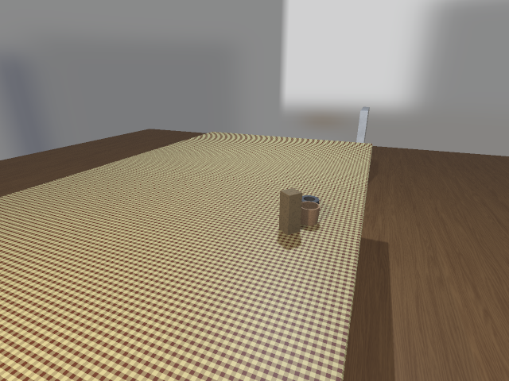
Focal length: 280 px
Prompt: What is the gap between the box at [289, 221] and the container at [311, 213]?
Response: 0.024 meters

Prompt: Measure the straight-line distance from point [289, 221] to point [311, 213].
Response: 0.070 meters

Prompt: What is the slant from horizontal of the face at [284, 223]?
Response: 90°

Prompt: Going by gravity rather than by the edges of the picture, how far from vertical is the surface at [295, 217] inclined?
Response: 0°

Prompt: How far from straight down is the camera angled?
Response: 69°

